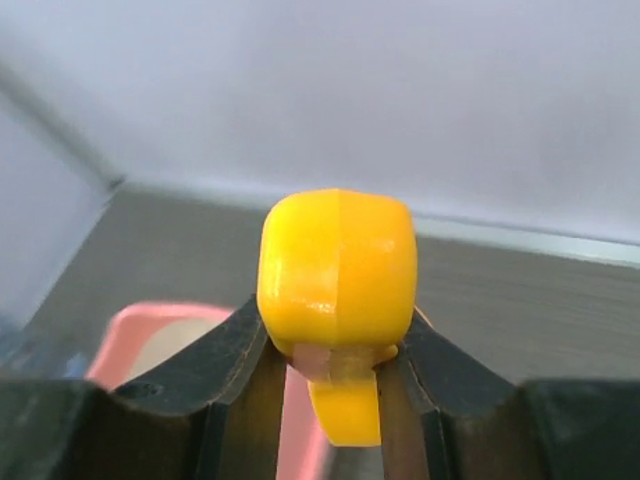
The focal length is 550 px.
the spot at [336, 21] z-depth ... 48cm.
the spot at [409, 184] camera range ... 66cm.
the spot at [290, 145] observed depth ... 69cm.
